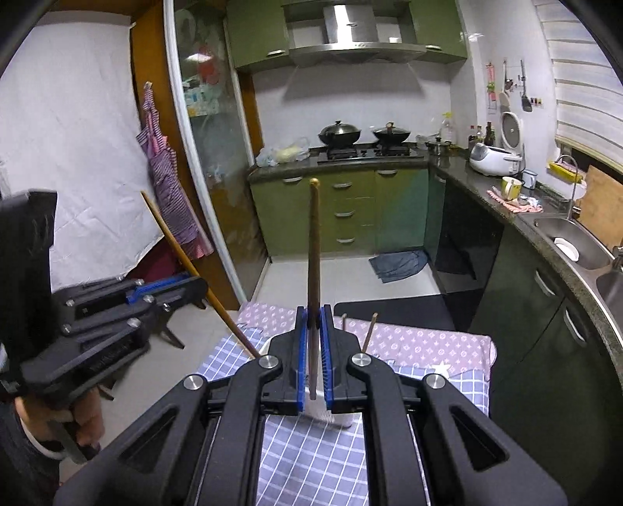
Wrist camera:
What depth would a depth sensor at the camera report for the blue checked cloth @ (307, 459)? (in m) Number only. 0.29
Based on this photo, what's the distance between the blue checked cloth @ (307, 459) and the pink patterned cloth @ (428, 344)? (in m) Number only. 0.33
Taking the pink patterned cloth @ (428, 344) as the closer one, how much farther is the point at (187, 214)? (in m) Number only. 0.70
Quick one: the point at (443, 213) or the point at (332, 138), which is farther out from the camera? point at (332, 138)
